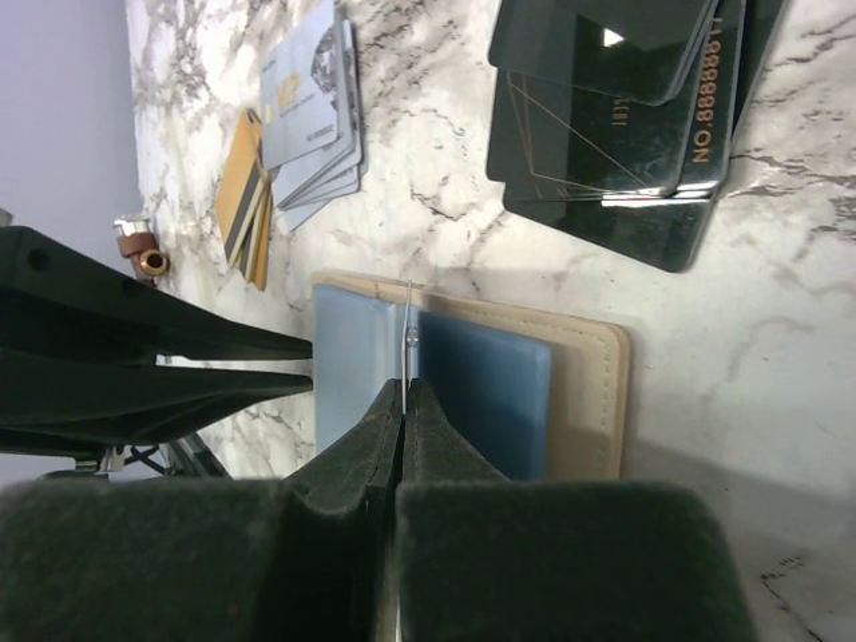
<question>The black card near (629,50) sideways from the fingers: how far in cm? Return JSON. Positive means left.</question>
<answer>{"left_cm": -4.5}</answer>
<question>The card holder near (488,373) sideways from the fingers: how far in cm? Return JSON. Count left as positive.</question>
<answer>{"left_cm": -2.1}</answer>
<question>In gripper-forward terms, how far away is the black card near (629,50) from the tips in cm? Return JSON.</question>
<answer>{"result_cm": 2.4}</answer>
